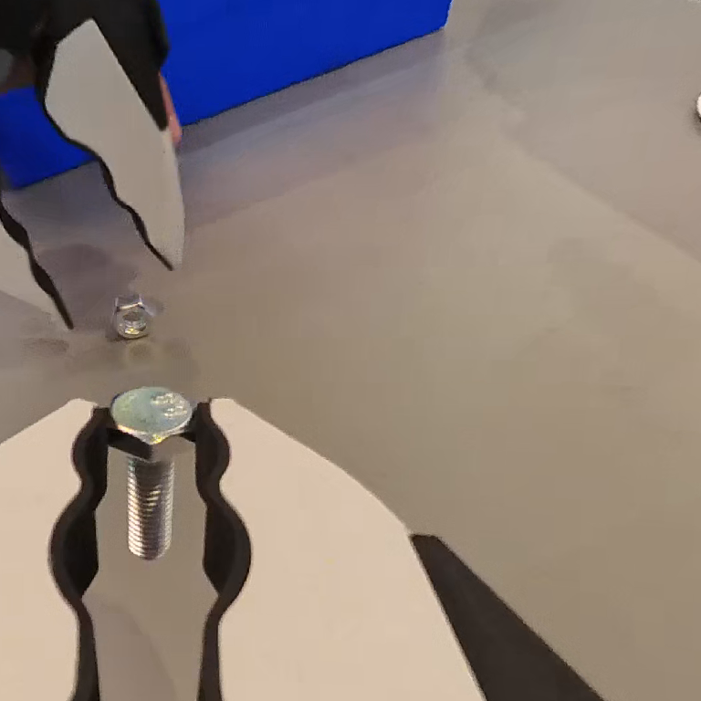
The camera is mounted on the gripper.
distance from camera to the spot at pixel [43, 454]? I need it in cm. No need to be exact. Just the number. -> 10
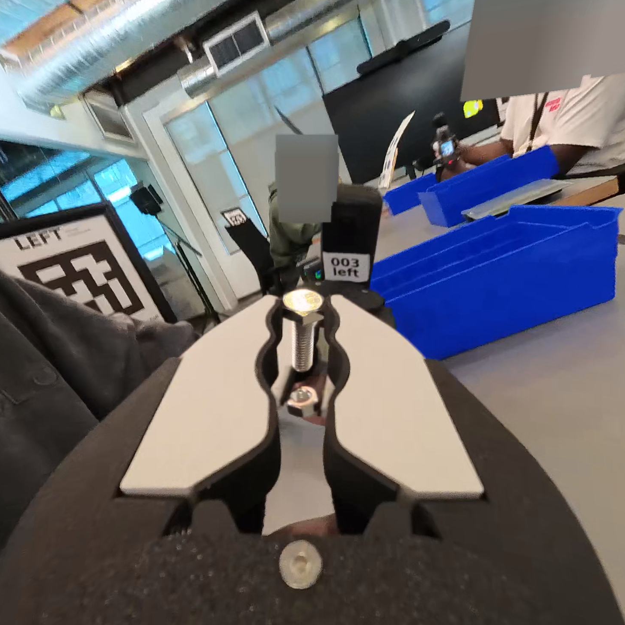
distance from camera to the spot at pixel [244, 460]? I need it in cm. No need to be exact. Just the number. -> 7
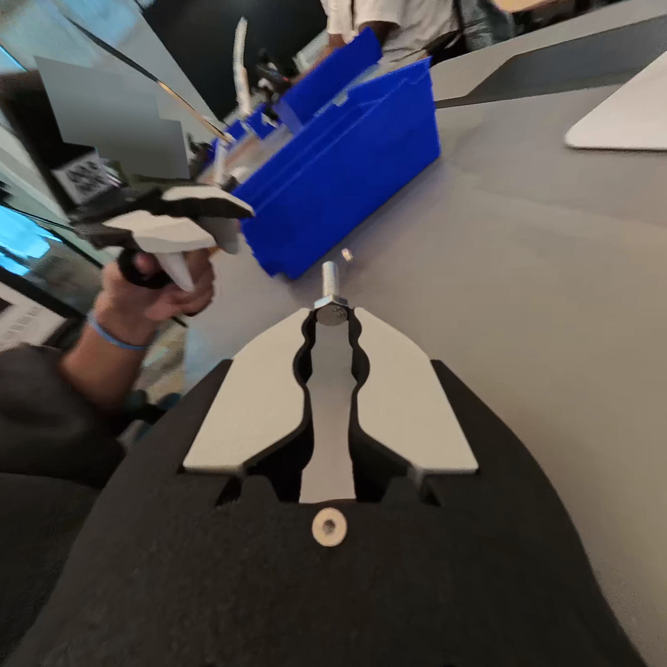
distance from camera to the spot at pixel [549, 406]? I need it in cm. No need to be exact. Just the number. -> 15
